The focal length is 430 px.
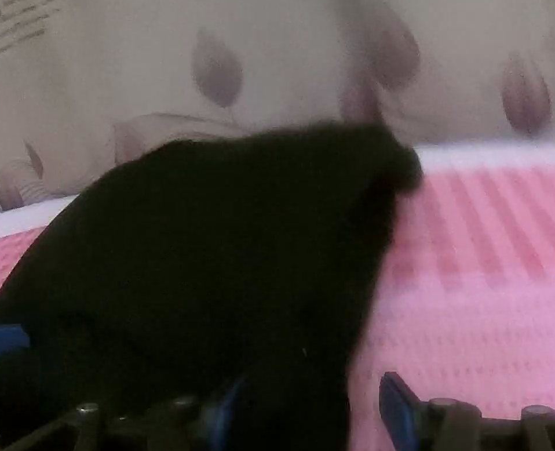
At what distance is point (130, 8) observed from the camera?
1.345ft

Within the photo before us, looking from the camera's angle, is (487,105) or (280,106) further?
(280,106)

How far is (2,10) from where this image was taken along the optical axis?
36.8cm

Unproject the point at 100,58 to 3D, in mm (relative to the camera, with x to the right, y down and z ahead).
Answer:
(-205, -196, 444)

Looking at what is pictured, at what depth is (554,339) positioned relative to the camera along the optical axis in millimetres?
169

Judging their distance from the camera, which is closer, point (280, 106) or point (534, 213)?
point (534, 213)

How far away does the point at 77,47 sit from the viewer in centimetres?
44.0

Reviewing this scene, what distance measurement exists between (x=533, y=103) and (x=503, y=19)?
0.092 m

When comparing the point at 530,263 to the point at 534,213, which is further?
the point at 534,213

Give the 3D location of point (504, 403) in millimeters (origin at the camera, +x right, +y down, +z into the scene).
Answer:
(93, 71, 148)

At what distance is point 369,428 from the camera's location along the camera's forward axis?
0.154 m

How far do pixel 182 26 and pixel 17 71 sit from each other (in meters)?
0.218

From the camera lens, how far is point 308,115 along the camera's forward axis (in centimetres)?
43.7

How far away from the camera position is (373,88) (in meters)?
0.398

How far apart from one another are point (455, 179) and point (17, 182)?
0.578 m

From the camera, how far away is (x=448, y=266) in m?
0.238

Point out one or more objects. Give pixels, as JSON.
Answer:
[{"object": "garment", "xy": [213, 251]}]

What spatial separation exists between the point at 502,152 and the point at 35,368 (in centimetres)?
40.8
